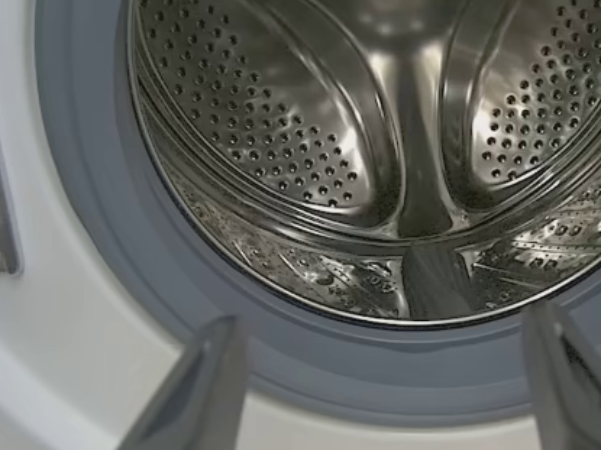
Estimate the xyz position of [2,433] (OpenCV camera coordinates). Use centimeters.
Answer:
(-12.6, 8.9, 32.5)

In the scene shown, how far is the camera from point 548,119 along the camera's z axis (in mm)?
541

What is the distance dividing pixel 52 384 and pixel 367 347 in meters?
0.147

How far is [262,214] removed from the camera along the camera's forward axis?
58.7 cm

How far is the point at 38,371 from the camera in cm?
32.5

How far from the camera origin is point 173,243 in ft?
1.016

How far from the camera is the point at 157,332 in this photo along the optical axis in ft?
1.045

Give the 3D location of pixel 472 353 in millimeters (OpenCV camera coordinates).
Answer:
(88, 66, 354)

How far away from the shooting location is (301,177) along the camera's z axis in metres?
0.586

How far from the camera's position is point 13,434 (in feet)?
1.069

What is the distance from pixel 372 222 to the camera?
0.605 m

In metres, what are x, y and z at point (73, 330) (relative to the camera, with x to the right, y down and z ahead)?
(-0.094, 0.045, 0.316)

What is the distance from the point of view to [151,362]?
12.81 inches

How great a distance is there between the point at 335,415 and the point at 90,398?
111mm
